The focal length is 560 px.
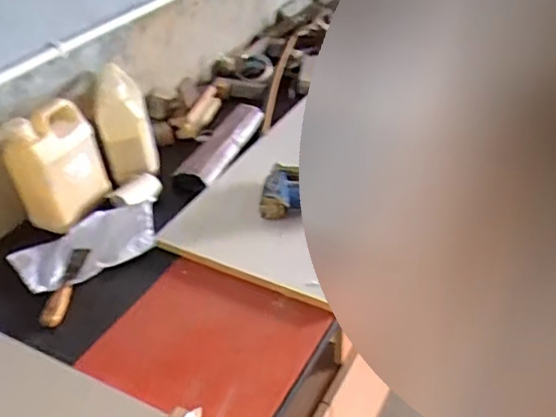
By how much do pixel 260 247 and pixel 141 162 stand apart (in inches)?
12.04

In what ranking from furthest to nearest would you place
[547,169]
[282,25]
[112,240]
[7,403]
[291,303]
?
1. [282,25]
2. [112,240]
3. [291,303]
4. [7,403]
5. [547,169]

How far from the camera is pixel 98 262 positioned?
39.68 inches

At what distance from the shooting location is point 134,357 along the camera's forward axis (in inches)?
33.36

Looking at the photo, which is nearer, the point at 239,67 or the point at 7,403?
the point at 7,403

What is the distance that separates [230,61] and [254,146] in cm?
47.3

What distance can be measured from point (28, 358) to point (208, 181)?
0.507 m

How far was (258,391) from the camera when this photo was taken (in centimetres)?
79.9

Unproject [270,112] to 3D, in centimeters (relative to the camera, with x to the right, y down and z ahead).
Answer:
(-1.9, -24.8, 144.5)

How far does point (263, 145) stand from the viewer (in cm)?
133.7

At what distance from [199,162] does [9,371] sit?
0.563 metres

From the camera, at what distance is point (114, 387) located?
0.805 metres

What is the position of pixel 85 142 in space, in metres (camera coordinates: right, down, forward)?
(-0.380, -0.130, 1.128)

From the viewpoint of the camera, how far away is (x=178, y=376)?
0.808 meters

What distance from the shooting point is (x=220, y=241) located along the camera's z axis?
1147mm

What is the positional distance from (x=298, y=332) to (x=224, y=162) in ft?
1.658

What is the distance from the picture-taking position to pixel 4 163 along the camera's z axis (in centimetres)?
102.6

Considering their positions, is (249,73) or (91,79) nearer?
(91,79)

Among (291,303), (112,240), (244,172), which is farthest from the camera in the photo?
(244,172)

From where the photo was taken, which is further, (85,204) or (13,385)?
(85,204)

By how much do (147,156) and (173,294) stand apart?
14.50 inches

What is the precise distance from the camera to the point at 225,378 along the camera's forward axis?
809 millimetres

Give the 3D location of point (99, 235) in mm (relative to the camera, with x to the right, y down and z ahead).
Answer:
(-329, 49, 1049)
